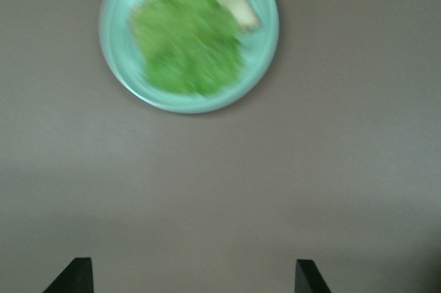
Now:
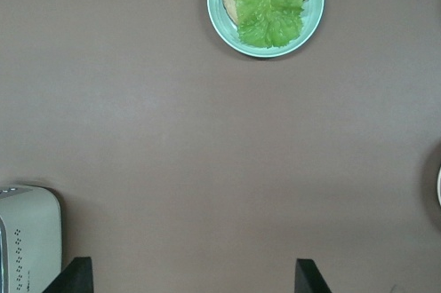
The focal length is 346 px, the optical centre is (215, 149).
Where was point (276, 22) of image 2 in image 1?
[202, 60]
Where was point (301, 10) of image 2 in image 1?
[240, 45]
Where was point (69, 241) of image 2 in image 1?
out of view
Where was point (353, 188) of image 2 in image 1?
out of view
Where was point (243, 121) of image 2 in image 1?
[145, 202]
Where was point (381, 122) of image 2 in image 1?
[360, 227]
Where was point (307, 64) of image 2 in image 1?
[248, 125]
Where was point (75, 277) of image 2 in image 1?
on the gripper
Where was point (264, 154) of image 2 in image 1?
[172, 257]
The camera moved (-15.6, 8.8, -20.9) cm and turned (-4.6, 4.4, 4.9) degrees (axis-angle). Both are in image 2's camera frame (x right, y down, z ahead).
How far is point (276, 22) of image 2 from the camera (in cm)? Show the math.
Match in image 1: (202, 60)
Lens distortion: small
Corrected for the turn = (202, 60) rotated by (4.6, -4.4, -4.9) degrees = (166, 32)
Shift in x = 166 - 276 = -110 px
Pixels from centre = 166 - 215 = -49 px
Depth = (focal length * move right - pixels from centre * move ahead) / shift = (346 * (-15.6) - (-49) * (-20.9)) / (-110) = (-5397.6 - 1024.1) / (-110) = -6421.7 / (-110) = 58.4 cm
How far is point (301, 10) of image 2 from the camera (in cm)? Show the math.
Match in image 1: (240, 45)
Lens distortion: small
Corrected for the turn = (240, 45) rotated by (4.6, -4.4, -4.9) degrees = (203, 13)
Shift in x = 203 - 301 = -98 px
Pixels from centre = 203 - 215 = -12 px
Depth = (focal length * move right - pixels from centre * move ahead) / shift = (346 * (-15.6) - (-12) * (-20.9)) / (-98) = (-5397.6 - 250.8) / (-98) = -5648.4 / (-98) = 57.6 cm
